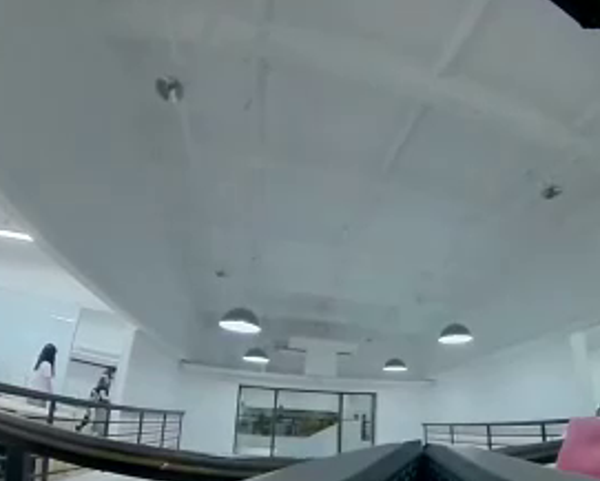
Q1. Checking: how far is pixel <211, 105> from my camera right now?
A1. 3.14 m

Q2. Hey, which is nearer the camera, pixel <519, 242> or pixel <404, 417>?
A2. Pixel <519, 242>

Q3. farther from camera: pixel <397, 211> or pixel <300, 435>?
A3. Pixel <300, 435>

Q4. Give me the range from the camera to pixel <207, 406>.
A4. 6.22 m

